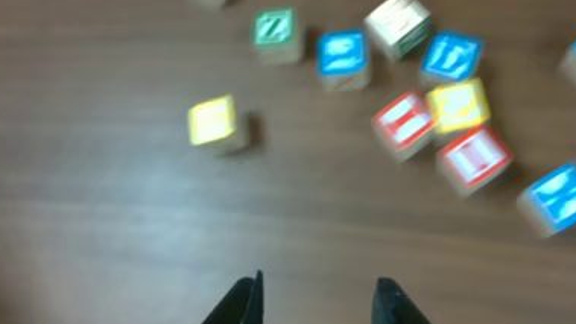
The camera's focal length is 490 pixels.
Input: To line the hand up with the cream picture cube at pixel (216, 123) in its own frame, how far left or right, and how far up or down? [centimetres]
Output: It's 7.3 centimetres left and 7.6 centimetres down.
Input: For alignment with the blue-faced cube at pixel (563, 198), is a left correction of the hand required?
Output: no
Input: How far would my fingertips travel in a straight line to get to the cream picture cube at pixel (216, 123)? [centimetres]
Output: Around 26.6 centimetres, I'd say.
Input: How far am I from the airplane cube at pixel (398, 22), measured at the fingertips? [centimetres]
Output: Around 27.6 centimetres, I'd say.
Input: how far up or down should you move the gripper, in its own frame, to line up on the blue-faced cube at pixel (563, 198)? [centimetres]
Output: You'd move 8.9 centimetres down.
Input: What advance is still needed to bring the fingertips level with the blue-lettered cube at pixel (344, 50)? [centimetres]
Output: 26.4 centimetres.
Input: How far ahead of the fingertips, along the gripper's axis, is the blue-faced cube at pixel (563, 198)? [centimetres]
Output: The blue-faced cube at pixel (563, 198): 17.0 centimetres.
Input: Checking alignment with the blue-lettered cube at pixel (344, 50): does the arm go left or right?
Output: Right, no doubt.
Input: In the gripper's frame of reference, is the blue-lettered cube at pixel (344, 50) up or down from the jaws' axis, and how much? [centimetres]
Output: Move 2.8 centimetres down.
